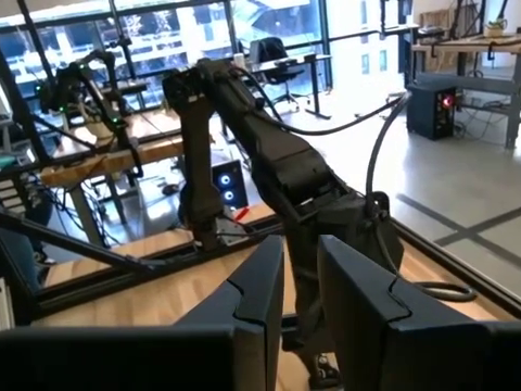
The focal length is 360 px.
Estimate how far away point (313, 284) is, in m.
0.366
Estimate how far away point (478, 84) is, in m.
3.158
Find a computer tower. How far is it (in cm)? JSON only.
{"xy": [432, 101], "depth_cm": 330.2}
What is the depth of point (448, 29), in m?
3.593
